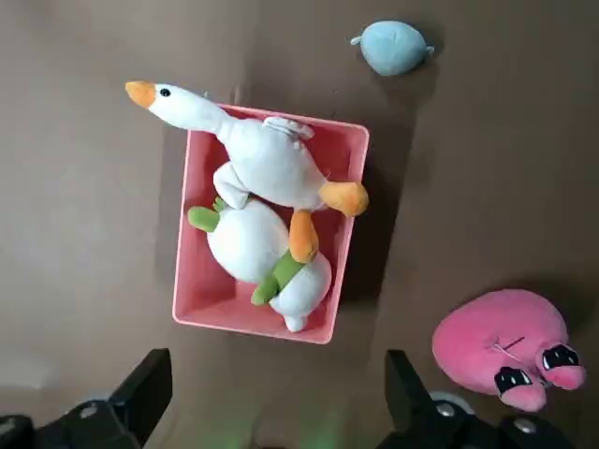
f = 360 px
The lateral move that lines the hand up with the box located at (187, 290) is 16.8cm left.
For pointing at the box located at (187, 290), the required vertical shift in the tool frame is down.
